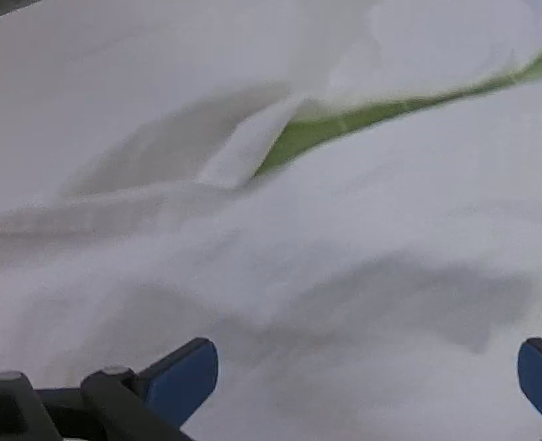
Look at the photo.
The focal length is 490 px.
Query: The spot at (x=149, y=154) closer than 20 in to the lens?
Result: Yes.
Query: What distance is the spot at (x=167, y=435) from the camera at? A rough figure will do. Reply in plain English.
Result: The spot at (x=167, y=435) sits 3 in from the camera.
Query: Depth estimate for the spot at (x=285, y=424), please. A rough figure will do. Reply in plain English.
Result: The camera is separated from the spot at (x=285, y=424) by 6 in.
